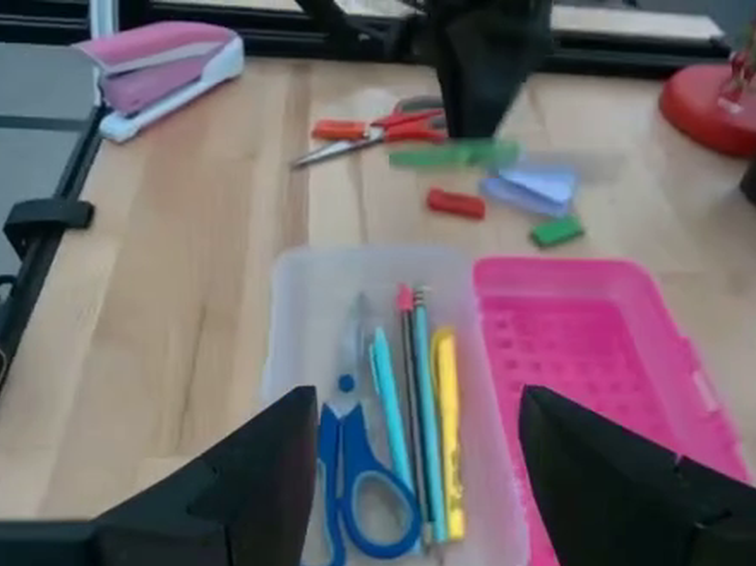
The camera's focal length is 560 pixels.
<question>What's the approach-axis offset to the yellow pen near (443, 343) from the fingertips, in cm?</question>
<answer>23.7 centimeters more.</answer>
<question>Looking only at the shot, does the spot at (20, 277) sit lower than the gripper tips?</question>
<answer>Nope.</answer>
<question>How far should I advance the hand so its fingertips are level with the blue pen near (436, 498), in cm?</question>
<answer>Around 15.3 centimeters forward.</answer>
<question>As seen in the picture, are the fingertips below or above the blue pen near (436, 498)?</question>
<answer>In the picture, the fingertips are above the blue pen near (436, 498).</answer>
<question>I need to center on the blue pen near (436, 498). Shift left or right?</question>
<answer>Right, judging by the image.</answer>
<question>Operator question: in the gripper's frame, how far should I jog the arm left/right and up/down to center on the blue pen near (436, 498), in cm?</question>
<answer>The gripper should go 2.9 centimeters right and 14.6 centimeters down.</answer>
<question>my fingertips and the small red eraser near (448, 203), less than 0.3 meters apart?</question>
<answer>nope</answer>
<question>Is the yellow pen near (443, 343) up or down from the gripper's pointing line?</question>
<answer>Shift down.</answer>
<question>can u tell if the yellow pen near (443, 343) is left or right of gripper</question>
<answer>My answer: right.</answer>
